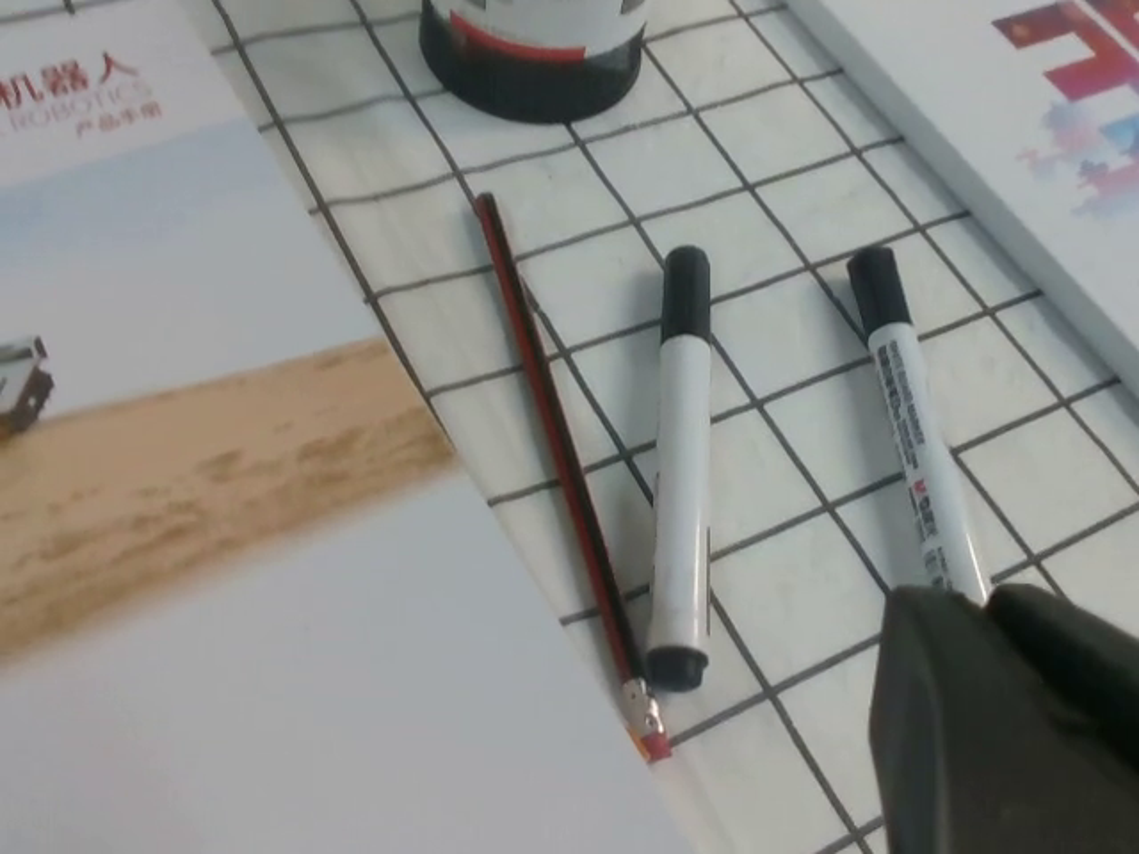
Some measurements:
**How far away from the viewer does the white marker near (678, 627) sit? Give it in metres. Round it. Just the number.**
0.28

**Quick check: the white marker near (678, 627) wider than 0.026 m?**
no

